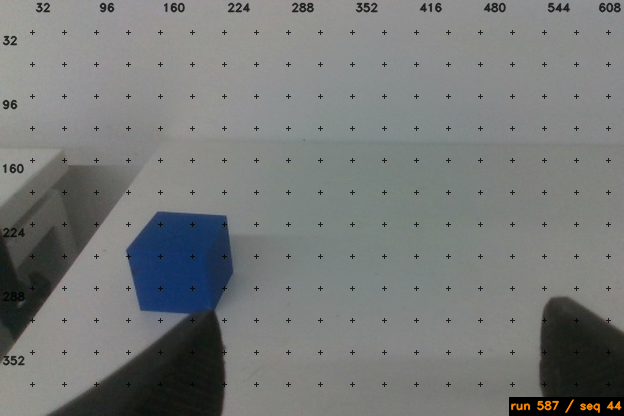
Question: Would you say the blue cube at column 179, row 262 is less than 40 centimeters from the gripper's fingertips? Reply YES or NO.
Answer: YES

